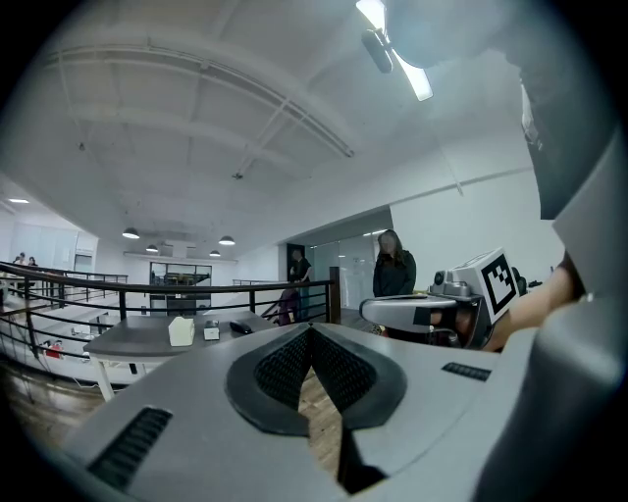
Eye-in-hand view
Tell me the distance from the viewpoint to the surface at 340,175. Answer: The depth is 9.3 ft.
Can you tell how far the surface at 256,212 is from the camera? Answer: Roughly 17.5 ft from the viewpoint.
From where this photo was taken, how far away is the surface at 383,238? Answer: Roughly 4.9 ft.
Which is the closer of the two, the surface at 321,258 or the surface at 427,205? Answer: The surface at 427,205.
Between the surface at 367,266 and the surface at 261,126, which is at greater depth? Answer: The surface at 367,266 is farther.
